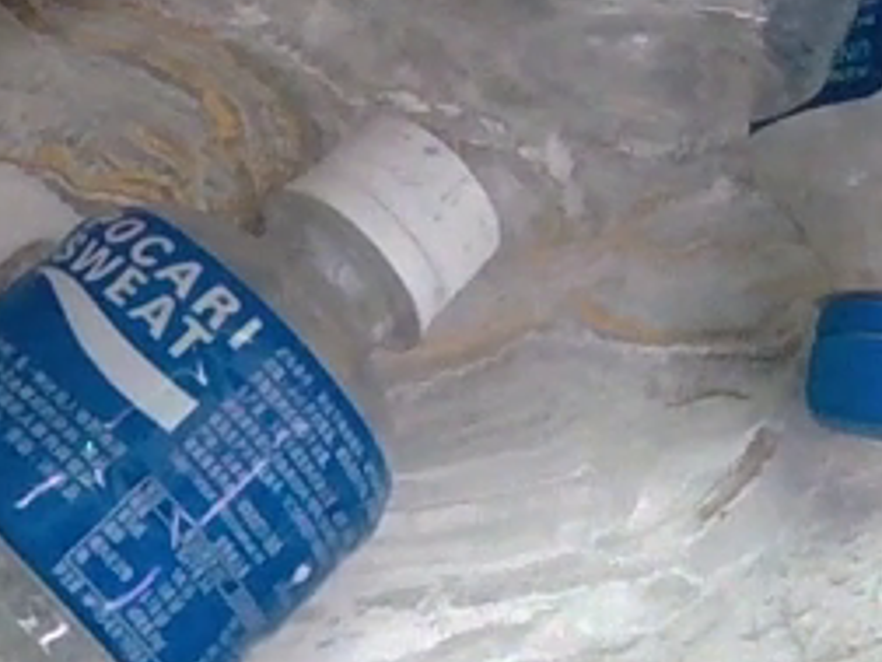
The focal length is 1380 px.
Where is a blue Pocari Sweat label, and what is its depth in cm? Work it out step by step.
Position in the image: (131, 415)
Edges: (7, 291), (303, 599)
Size in pixels = sqrt((303 - 7)**2 + (599 - 291)**2) = 427 px
Physical size ~ 5.7 cm
Distance = focal length * physical size / size in pixels = 1380 * 5.7 / 427 = 18.4 cm
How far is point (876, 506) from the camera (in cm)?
27.6
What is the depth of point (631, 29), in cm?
27.2
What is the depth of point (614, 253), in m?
0.27
